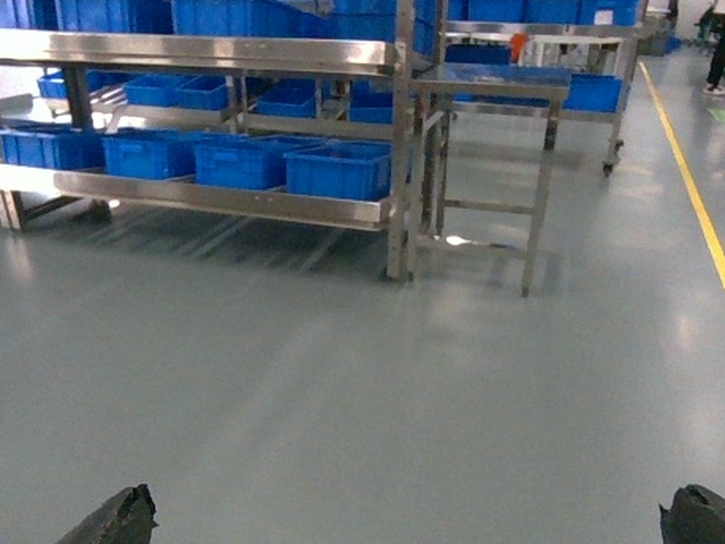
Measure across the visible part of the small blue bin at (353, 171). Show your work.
Real size: about 39.1 cm
Endpoints: (288, 171), (390, 171)
Size in the image = 390 - 288 = 102 px
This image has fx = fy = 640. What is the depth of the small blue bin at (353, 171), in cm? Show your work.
Depth = focal length * real size / size in the image = 640 * 39.1 / 102 = 245.3 cm
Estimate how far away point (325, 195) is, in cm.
240.6
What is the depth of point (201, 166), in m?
2.551
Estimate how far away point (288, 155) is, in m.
2.393
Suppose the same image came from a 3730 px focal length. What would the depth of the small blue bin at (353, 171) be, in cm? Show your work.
Depth = focal length * real size / size in the image = 3730 * 39.1 / 102 = 1429.8 cm
